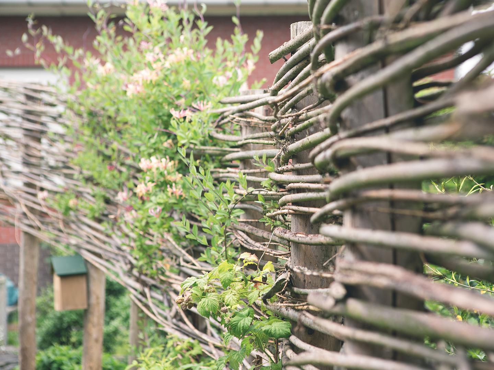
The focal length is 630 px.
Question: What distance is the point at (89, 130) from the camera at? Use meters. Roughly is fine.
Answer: 2.68

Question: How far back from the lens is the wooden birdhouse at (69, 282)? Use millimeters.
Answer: 2802

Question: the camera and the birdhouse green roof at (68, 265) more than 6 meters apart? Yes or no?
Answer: no

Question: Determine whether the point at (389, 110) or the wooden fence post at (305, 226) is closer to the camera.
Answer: point at (389, 110)

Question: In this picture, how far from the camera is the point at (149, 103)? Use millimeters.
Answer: 2156

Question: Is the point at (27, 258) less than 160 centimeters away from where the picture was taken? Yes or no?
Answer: no

